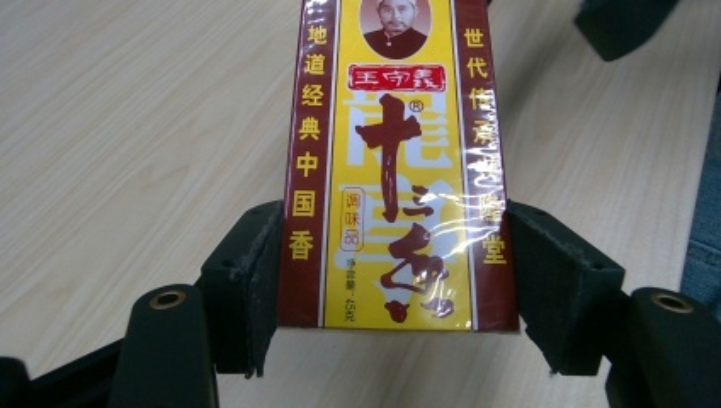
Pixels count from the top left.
Say which is more distant from the camera: the point at <96, 293> or the box at <395, 170>. Answer: point at <96, 293>
how far apart the point at <96, 293> and the box at <395, 170>
Give it in cm. Round it. Just the number. Answer: 17
Are the camera and the point at <184, 92> separated by more than 50 cm? Answer: no
